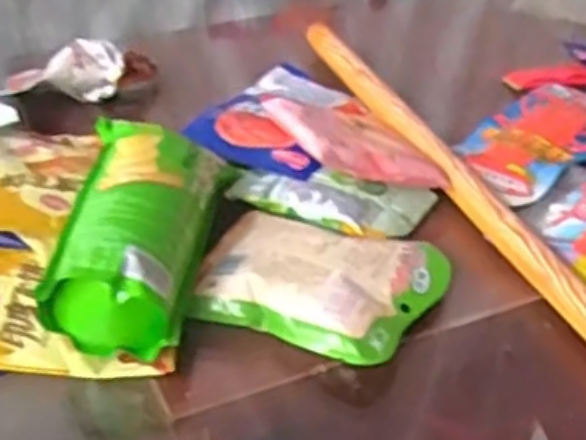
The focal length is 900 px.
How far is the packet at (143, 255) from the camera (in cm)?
57.9
